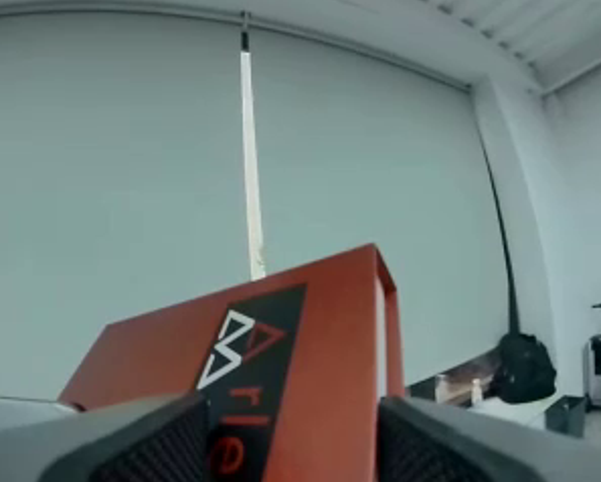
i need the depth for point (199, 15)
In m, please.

1.3

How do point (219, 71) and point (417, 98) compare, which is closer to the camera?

point (219, 71)

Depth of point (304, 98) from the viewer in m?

1.4

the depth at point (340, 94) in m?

1.5

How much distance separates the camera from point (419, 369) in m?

1.3

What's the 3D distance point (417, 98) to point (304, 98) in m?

0.8

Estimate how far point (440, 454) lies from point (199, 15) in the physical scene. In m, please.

1.8

